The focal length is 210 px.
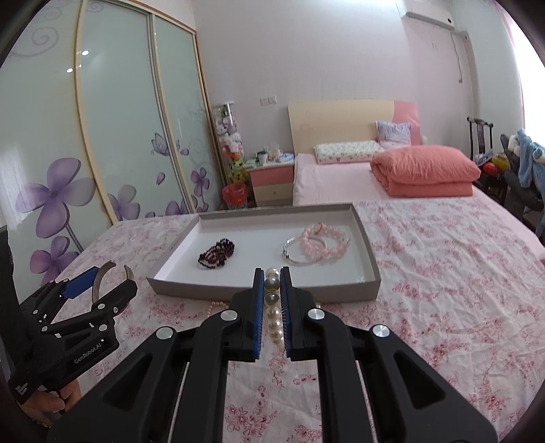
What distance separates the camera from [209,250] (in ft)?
1.177

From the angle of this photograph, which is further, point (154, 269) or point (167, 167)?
point (167, 167)

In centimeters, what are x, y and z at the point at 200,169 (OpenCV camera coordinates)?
(-70.0, -50.7, 193.1)

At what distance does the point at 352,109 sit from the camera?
1863mm

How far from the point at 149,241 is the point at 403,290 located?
519mm

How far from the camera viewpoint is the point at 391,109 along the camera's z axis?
1768 millimetres

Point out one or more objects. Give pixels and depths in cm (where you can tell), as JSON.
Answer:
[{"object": "white pearl bracelet", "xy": [273, 307]}, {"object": "pink floral tablecloth", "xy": [443, 290], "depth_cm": 19.6}, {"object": "thin silver bangle", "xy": [300, 255]}, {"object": "dark red bead bracelet", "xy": [217, 258]}, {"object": "pink bead bracelet", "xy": [324, 244]}, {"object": "orange folded quilt", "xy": [424, 170], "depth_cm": 93.0}]

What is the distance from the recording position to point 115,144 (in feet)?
3.055

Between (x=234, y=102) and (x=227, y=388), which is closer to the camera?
(x=227, y=388)

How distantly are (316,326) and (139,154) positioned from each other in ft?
4.890

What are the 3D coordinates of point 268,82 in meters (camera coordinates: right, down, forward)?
(-0.034, -1.475, 1.900)

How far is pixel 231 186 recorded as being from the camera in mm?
2211

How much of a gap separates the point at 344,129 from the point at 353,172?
76.4 cm

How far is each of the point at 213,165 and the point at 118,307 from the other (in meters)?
2.261

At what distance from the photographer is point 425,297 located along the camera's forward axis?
198 mm

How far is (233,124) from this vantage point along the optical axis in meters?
2.007

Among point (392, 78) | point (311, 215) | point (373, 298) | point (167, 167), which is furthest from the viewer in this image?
point (392, 78)

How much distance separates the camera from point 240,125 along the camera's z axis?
2.169 meters
